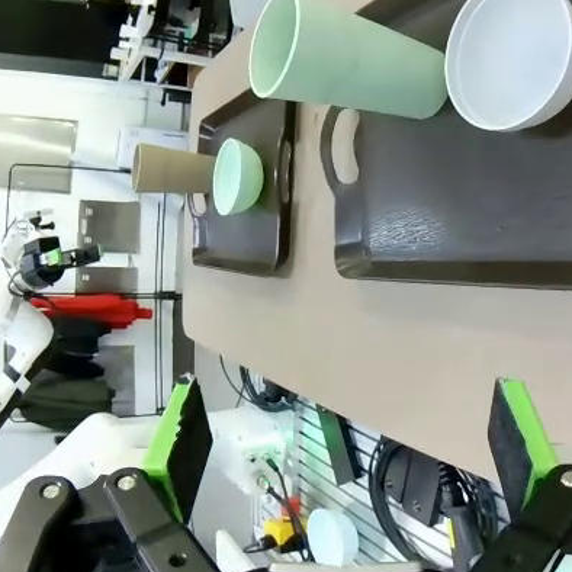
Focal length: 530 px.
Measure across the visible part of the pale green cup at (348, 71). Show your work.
Actual size ≈ 7.2 cm
Edges: (344, 106), (356, 16)
Size in the image = √((356 − 344)² + (106 − 16)²) = 91 px
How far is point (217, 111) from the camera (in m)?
0.921
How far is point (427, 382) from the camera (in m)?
0.467
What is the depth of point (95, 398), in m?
3.575
